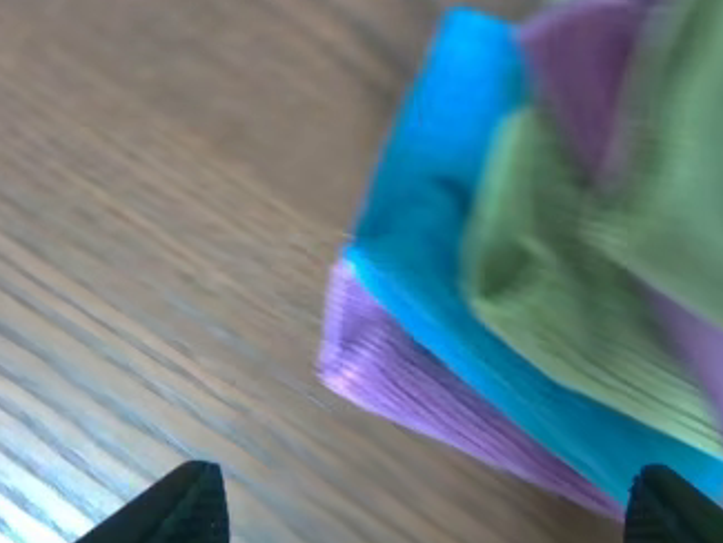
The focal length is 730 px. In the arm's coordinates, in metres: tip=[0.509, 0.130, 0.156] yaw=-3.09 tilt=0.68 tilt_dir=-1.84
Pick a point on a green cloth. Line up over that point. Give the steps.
Green cloth: at (559, 301)
Spot straight below the gripper: (300, 424)
Offset right in the image ≈ 0.055 m
Offset up in the image ≈ 0.034 m
Image right, in the arm's axes = (cos(yaw), sin(yaw)) = (cos(-3.09), sin(-3.09)) = (-0.999, -0.052)
Image up, in the arm's axes = (-sin(yaw), cos(yaw)) = (0.052, -0.999)
Move = offset right × image right + offset up × image up = 0.055 × (-0.999, -0.052) + 0.034 × (0.052, -0.999) = (-0.053, -0.037) m
Goal = tip + move = (0.509, 0.130) + (-0.053, -0.037) = (0.456, 0.093) m
Length of the move = √((-0.053)² + (-0.037)²) = 0.065 m
Lined up before moving (within 0.02 m)? 0.065 ≥ 0.02, so no
